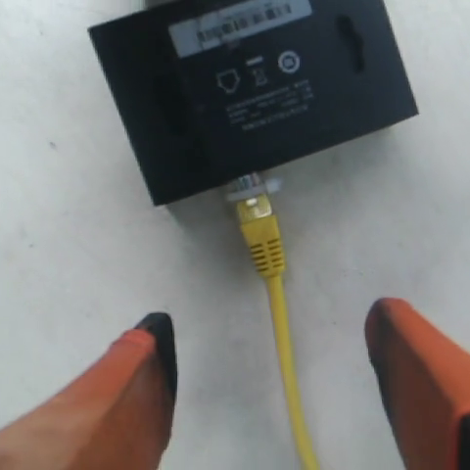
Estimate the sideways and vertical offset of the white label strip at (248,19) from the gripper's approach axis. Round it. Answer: 0.01 m left, 0.08 m up
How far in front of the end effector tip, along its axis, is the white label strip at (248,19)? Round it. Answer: 0.05 m
